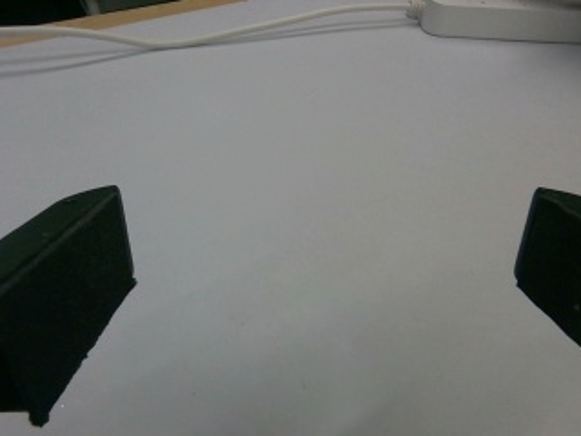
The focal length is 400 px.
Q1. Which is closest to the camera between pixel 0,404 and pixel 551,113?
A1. Pixel 0,404.

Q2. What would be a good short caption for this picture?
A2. Open gripper over a bare white surface

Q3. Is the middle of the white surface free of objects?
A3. Yes, there are no objects in the middle of the white surface.

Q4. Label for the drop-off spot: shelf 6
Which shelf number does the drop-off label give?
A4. The label gives shelf 6.

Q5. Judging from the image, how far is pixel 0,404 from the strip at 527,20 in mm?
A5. 493 millimetres.

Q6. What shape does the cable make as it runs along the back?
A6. A long, gently wavy line

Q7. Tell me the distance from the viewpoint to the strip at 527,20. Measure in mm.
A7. 392 millimetres.

